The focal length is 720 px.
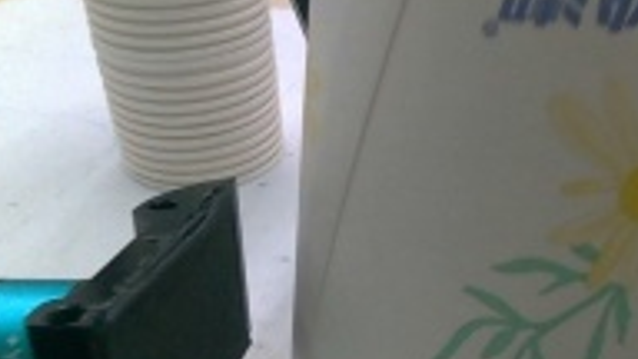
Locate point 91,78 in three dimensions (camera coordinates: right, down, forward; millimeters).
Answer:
(-125, -56, 437)

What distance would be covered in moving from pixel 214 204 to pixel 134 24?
203mm

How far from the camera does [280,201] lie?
1.026ft

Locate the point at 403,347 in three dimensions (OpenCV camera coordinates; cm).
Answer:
(0.8, 1.6, 6.9)

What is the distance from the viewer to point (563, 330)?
0.204 ft

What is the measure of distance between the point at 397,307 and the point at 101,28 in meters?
0.26

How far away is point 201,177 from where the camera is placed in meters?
0.32

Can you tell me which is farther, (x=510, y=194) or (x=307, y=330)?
(x=307, y=330)

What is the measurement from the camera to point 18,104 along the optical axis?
0.41 m

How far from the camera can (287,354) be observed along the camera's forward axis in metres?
0.23

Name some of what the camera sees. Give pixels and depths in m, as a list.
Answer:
- cup (539, 234): 0.060 m

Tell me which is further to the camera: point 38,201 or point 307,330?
point 38,201

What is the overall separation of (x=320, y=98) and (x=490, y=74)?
0.064 ft

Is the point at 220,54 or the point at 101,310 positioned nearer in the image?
the point at 101,310

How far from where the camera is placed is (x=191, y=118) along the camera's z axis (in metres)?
0.31

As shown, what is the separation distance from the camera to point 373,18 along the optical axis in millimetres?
62

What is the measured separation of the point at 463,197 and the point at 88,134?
0.34 m

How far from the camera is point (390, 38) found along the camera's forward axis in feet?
0.20
